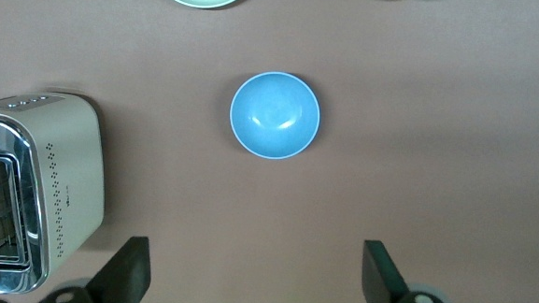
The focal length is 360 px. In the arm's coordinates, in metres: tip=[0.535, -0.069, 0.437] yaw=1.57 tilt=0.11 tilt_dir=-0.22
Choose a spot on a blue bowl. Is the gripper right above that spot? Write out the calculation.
Blue bowl: pixel (275, 111)
Going straight down, the gripper lands at: (279, 109)
Error right in the image ≈ -0.007 m
Error up in the image ≈ -0.003 m
Image right, in the arm's axes = (cos(yaw), sin(yaw)) = (cos(1.57), sin(1.57)) = (0.001, 1.000)
Image up, in the arm's axes = (-sin(yaw), cos(yaw)) = (-1.000, 0.001)
Move = error right * image right + error up * image up = -0.007 * (0.001, 1.000) + (-0.003) * (-1.000, 0.001) = (0.003, -0.007) m
Target = tip + move = (0.535, -0.069) + (0.003, -0.007) = (0.538, -0.076) m
Distance to move = sqrt(0.003^2 + (-0.007)^2) = 0.008 m
Lined up (within 0.02 m)? 0.008 < 0.02, so yes
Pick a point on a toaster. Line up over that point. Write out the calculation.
Toaster: pixel (40, 177)
Going straight down, the gripper lands at: (279, 109)
Error right in the image ≈ -0.297 m
Error up in the image ≈ -0.056 m
Image right, in the arm's axes = (cos(yaw), sin(yaw)) = (cos(1.57), sin(1.57)) = (0.001, 1.000)
Image up, in the arm's axes = (-sin(yaw), cos(yaw)) = (-1.000, 0.001)
Move = error right * image right + error up * image up = -0.297 * (0.001, 1.000) + (-0.056) * (-1.000, 0.001) = (0.056, -0.297) m
Target = tip + move = (0.535, -0.069) + (0.056, -0.297) = (0.591, -0.366) m
Distance to move = sqrt(0.056^2 + (-0.297)^2) = 0.302 m
Already lined up (within 0.02 m)? 0.302 >= 0.02, so no
